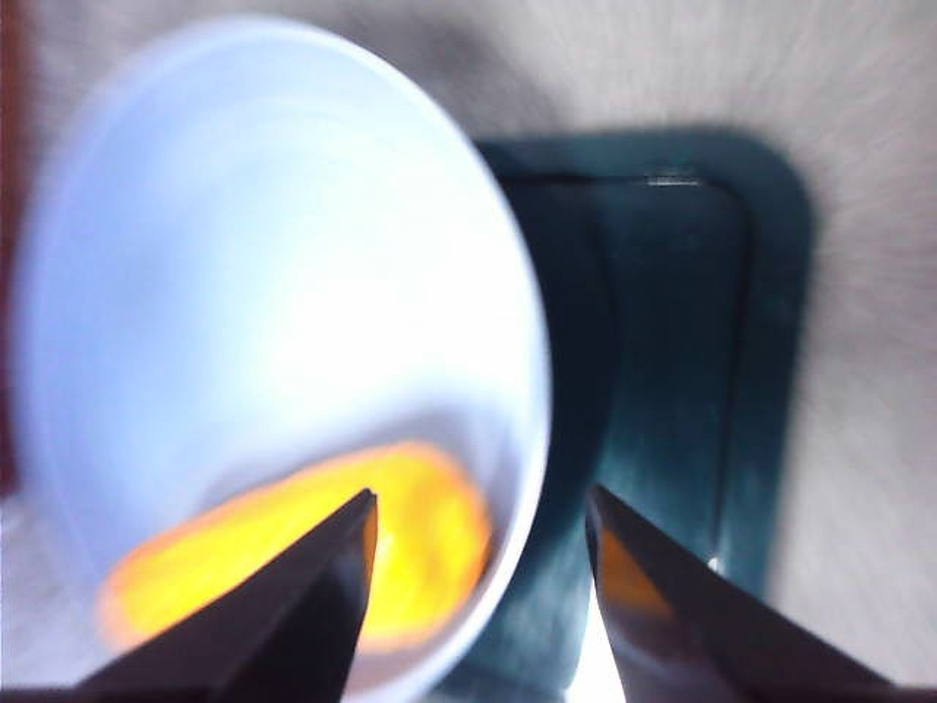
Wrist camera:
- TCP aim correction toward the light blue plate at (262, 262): Left 7.4 centimetres and up 1.9 centimetres.
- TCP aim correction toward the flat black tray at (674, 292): Right 4.8 centimetres and up 2.6 centimetres.
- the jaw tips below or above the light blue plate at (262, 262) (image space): Below.
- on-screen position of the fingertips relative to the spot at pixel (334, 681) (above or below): Above.
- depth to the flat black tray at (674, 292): 16.5 centimetres.
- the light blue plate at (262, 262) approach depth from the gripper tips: 11.4 centimetres.
